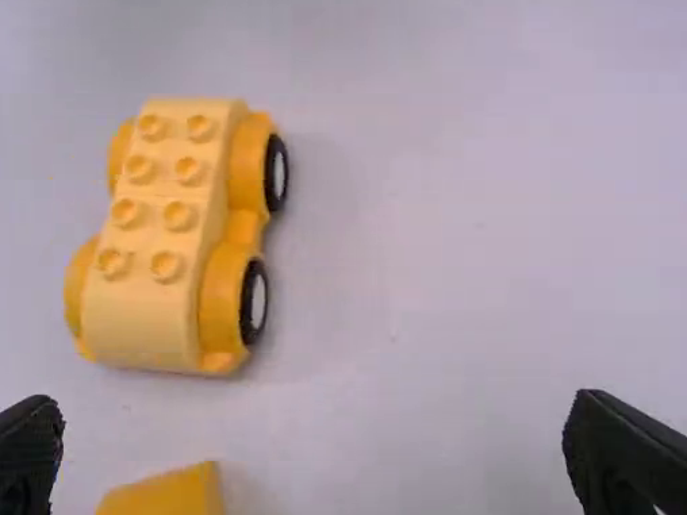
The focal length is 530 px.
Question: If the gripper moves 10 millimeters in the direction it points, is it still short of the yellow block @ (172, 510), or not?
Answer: Yes.

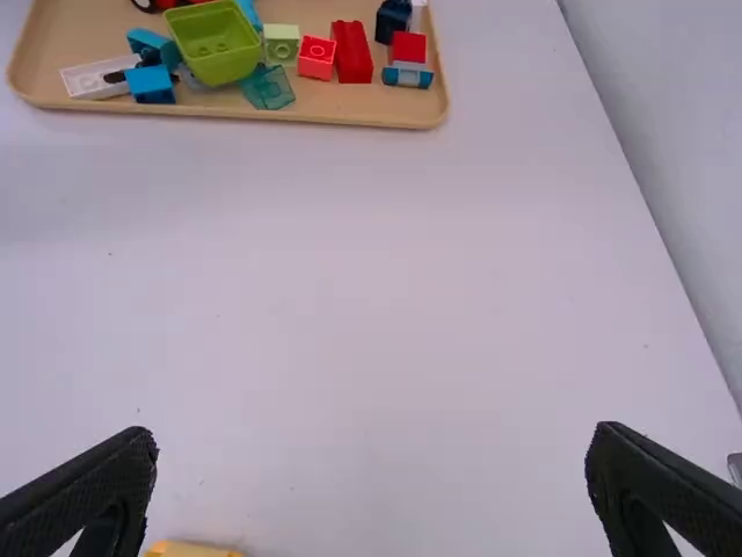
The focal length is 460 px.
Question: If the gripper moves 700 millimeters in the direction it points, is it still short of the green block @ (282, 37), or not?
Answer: No.

